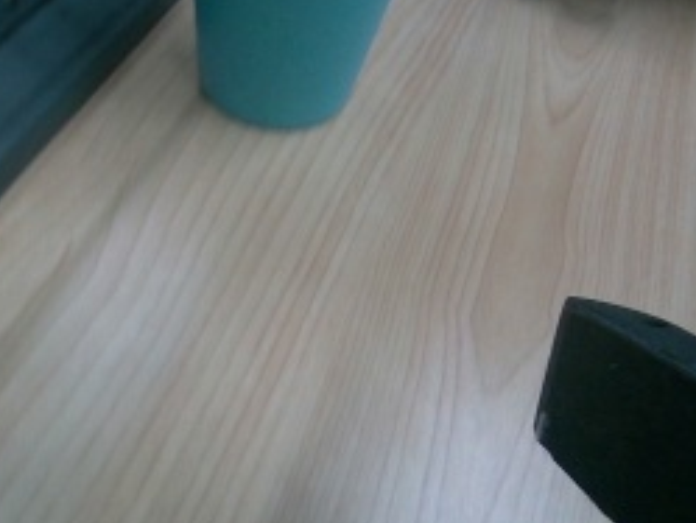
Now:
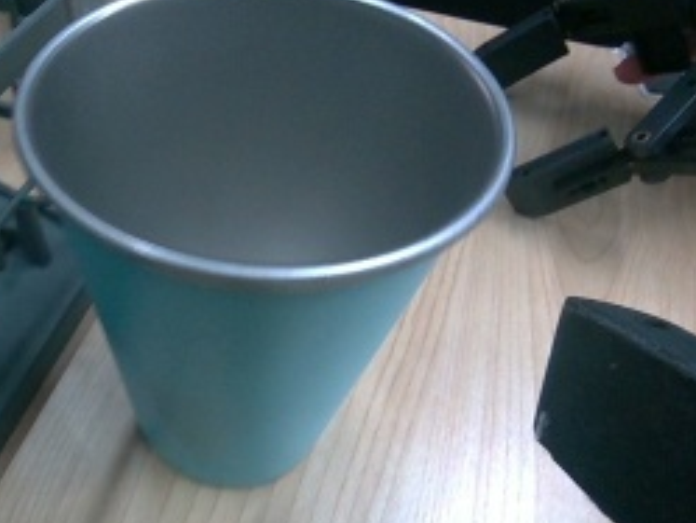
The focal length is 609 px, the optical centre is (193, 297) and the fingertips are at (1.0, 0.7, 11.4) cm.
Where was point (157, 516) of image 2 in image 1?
[207, 154]
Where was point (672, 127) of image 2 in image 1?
out of view
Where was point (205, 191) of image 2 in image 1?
out of view
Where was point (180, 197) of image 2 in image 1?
out of view
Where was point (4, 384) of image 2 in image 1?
[98, 40]
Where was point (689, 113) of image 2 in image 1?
out of view
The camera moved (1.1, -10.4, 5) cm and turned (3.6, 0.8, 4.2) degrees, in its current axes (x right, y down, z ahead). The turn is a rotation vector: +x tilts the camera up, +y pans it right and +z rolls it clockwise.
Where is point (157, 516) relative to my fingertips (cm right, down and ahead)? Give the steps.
Match in image 1: (207, 154)
Lens distortion: small
With the camera's turn undone = (207, 154) rotated by (-3.6, -0.8, -4.2) degrees = (189, 193)
Parallax in y = 193 - 516 = -323 px
Pixels from centre = 193 - 297 = -104 px
Depth = (focal length * move down - pixels from centre * move ahead) / parallax = (609 * (-10.4) - (-104) * 5) / (-323) = (-6333.6 - (-520)) / (-323) = -5813.6 / (-323) = 18.0 cm
Right of the camera = (x - centre x) * depth / focal length = (157 - 193) * 18.0 / 609 = -1.1 cm
Down from the camera = (y - centre y) * depth / focal length = (516 - 297) * 18.0 / 609 = 6.5 cm
From the fingertips = (right, down, depth) - fingertips = (-1.1, 6.5, 18.0) - (1.0, 0.7, 11.4) = (-2.1, 5.8, 6.6) cm
Between the fingers? no
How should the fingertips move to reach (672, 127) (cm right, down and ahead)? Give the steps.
Match in image 1: out of view, so can't triangulate
Estimated depth ≈ 19.8 cm
Right of the camera ≈ 15.8 cm
Down from the camera ≈ -5.6 cm
From the fingertips = (right, down, depth) - fingertips = (15.8, -5.6, 19.8) - (1.0, 0.7, 11.4) = (14.8, -6.3, 8.4) cm
Between the fingers? no
